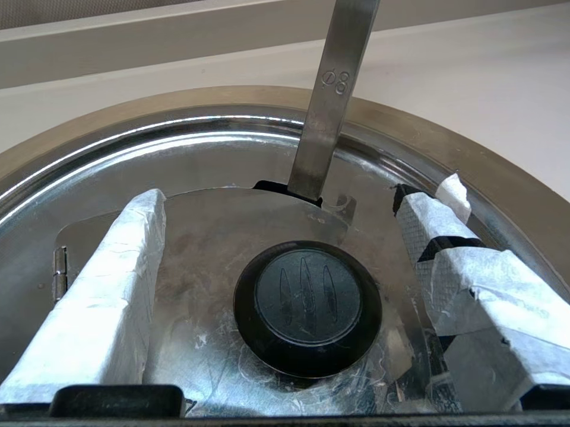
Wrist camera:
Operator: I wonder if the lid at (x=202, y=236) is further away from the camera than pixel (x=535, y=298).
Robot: Yes.
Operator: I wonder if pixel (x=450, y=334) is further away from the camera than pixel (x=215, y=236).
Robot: No.
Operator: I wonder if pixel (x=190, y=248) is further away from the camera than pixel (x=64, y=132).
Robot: No.
